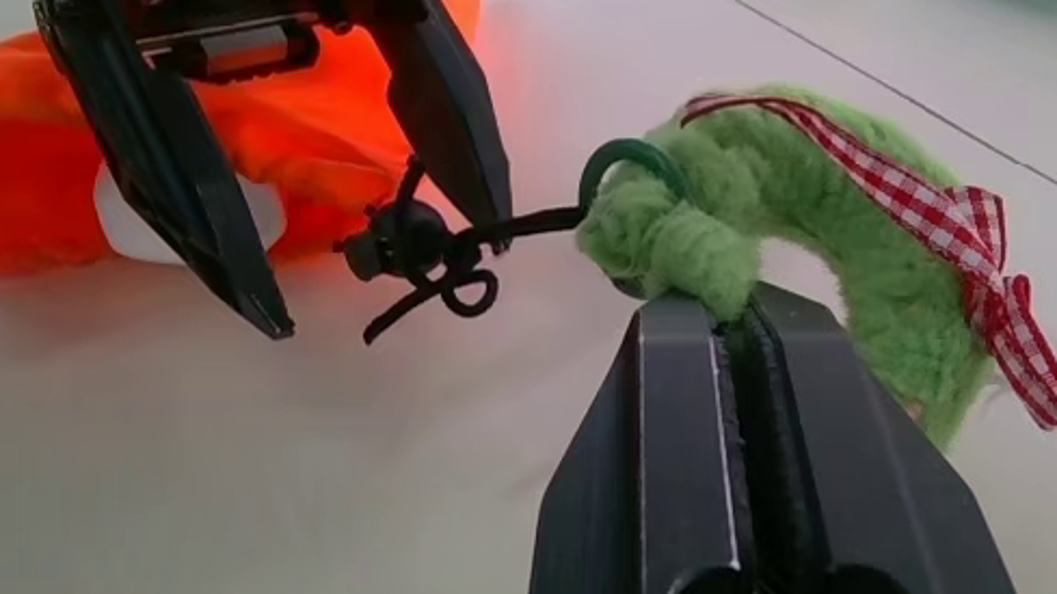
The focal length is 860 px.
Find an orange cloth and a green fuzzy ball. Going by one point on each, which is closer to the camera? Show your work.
Orange cloth: pixel (33, 160), depth ~ 20.0 cm
Green fuzzy ball: pixel (891, 277), depth ~ 11.5 cm
Depths: 11.5 < 20.0
Closer to the camera: green fuzzy ball
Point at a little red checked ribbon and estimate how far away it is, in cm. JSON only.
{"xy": [975, 258], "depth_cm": 10.9}
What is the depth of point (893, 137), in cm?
11.9
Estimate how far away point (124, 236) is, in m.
0.208
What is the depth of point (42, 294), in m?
0.206
